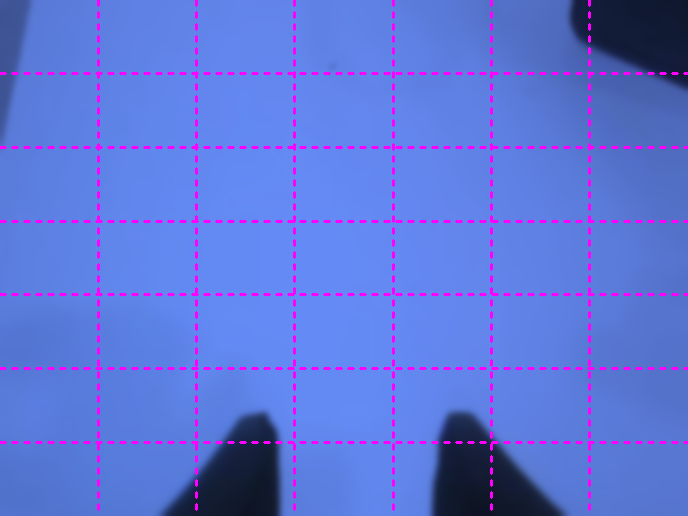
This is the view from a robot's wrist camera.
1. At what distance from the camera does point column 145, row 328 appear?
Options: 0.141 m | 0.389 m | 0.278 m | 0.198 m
0.389 m
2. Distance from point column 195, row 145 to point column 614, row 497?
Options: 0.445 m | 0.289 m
0.289 m
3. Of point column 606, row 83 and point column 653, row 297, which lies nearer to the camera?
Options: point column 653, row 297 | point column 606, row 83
point column 653, row 297
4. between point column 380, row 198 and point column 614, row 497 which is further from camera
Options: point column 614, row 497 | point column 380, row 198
point column 380, row 198
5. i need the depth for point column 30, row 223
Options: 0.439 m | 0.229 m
0.439 m
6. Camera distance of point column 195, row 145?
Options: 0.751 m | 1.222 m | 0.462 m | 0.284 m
0.462 m
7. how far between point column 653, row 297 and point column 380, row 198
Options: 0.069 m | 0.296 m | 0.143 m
0.143 m
